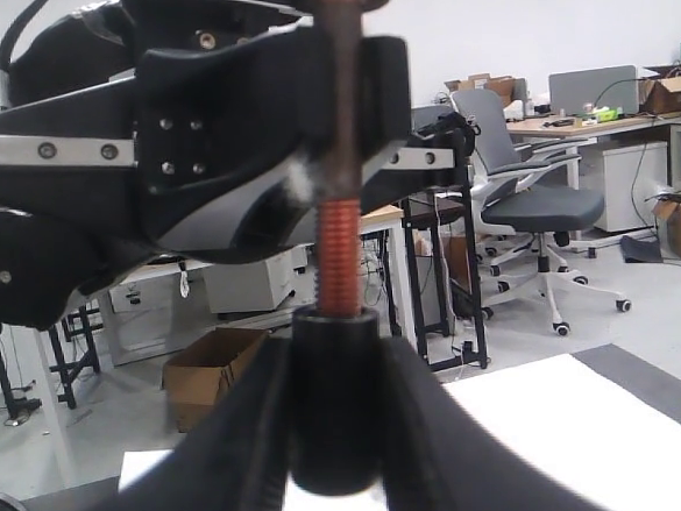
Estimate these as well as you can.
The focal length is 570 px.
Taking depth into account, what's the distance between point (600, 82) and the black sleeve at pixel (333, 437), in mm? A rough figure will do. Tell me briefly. ~3824 millimeters
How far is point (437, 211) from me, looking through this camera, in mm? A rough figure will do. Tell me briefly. Close to 2137 millimeters.
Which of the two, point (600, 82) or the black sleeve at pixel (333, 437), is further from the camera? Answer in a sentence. Point (600, 82) is further away.
